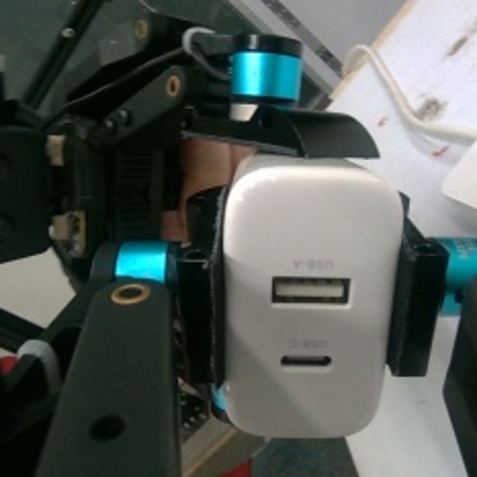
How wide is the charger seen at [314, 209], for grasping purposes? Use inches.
1.3 in.
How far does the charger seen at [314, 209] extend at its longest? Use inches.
2.4 in.
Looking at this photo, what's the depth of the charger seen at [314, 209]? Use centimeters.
8.5 cm.
